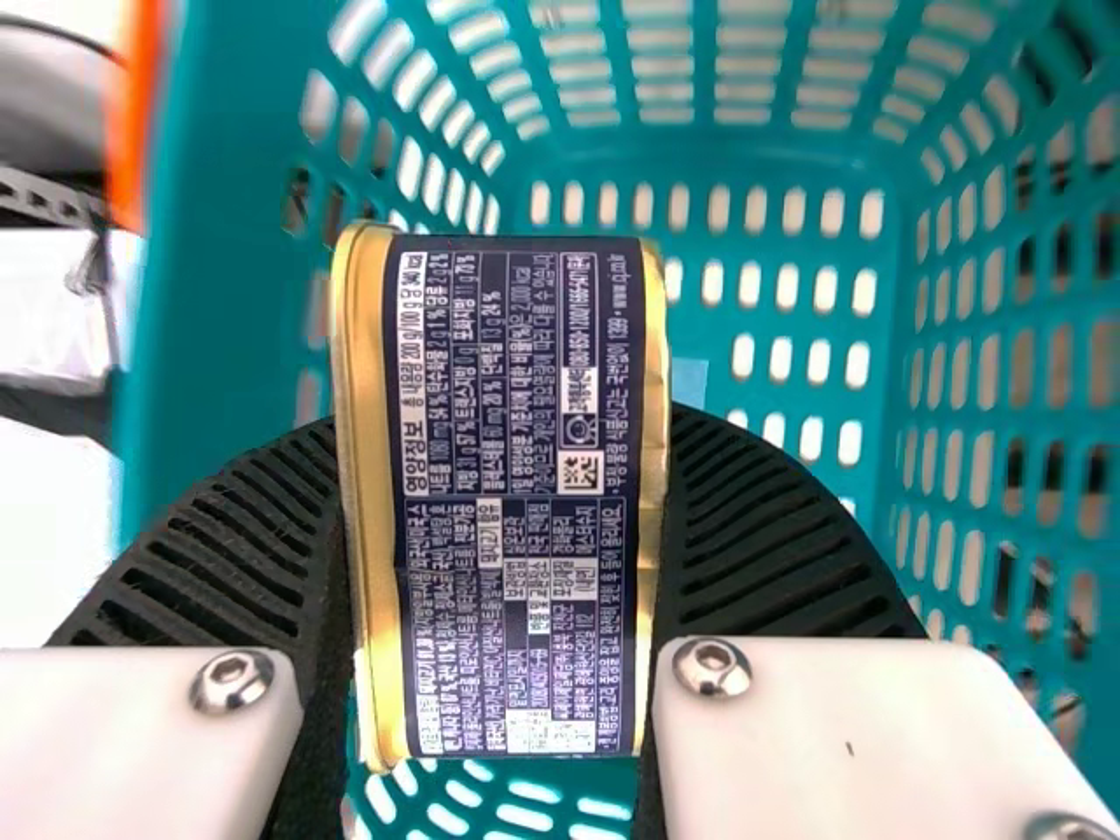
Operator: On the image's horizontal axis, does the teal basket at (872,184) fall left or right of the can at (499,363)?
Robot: Right.
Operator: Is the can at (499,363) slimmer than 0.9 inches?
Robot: No.
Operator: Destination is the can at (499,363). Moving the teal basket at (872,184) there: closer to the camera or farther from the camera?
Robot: Closer.
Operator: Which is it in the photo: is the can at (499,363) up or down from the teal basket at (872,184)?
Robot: Down.
